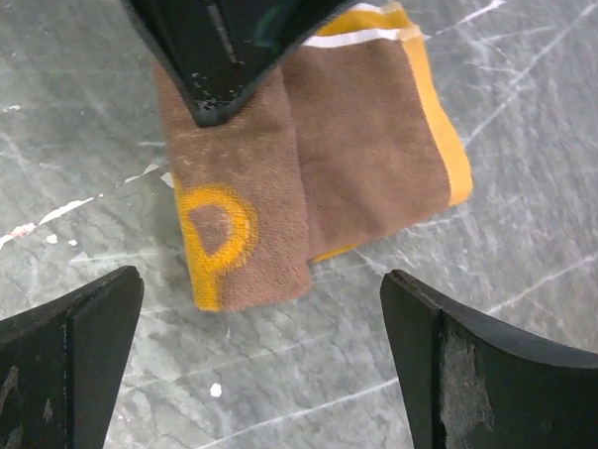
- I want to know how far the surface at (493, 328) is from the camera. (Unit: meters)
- Approx. 0.091 m
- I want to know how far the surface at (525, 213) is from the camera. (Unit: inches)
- Approx. 13.7 in
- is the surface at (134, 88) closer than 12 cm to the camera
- Nope
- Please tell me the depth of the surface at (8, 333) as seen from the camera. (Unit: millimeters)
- Approx. 84 mm
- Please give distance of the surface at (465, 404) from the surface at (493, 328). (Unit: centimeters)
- Approx. 1.7 cm
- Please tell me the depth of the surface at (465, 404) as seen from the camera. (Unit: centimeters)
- Approx. 8.4 cm
